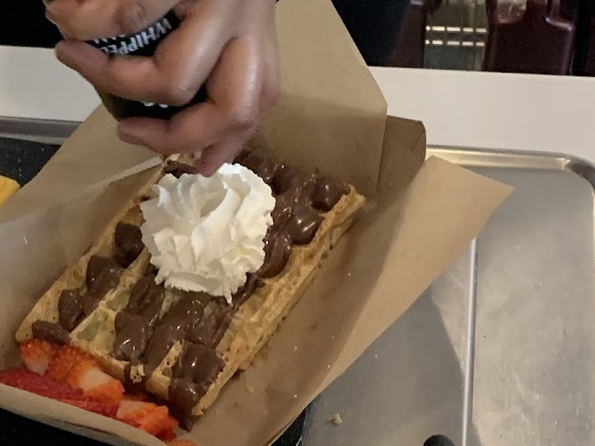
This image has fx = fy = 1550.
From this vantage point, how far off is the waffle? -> Maybe 27.8in.
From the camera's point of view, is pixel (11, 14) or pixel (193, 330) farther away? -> It would be pixel (11, 14).
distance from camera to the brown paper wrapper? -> The brown paper wrapper sits about 28.1in away.
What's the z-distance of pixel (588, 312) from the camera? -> It's 27.9in away.
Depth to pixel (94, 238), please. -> It's about 29.6in away.
